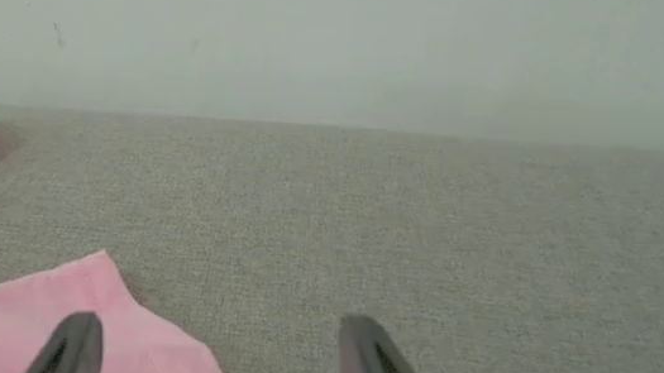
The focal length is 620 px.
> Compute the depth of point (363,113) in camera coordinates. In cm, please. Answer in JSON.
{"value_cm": 51.7}
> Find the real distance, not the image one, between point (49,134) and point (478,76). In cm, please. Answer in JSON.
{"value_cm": 31.5}
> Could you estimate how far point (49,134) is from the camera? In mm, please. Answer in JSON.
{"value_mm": 335}
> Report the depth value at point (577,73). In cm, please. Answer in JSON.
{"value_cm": 49.9}
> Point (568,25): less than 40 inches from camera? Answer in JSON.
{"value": true}
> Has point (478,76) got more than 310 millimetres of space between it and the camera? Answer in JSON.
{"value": true}
